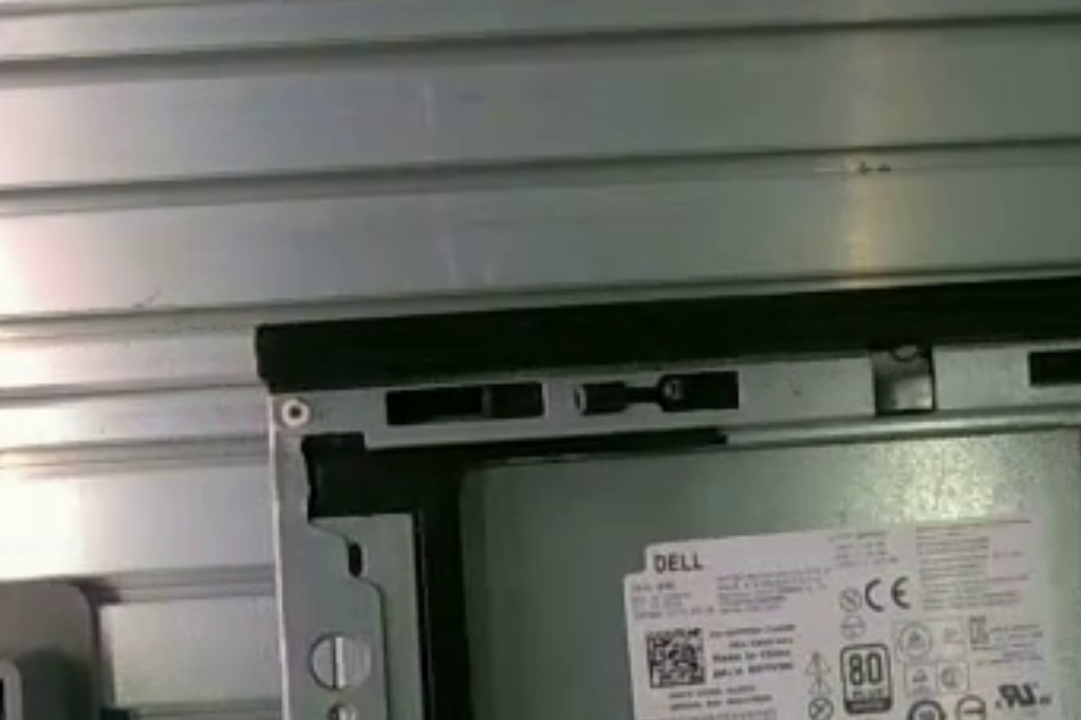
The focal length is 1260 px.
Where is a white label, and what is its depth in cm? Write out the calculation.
Position in the image: (847, 645)
Opposite edges: (633, 667), (1047, 631)
Size in the image = √((1047 - 633)² + (667 - 631)²) = 416 px
Real size ≈ 7.6 cm
Depth = focal length × real size / size in the image = 1260 × 7.6 / 416 = 23.0 cm
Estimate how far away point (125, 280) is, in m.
0.38
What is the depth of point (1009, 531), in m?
0.23
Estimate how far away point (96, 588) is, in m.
0.38
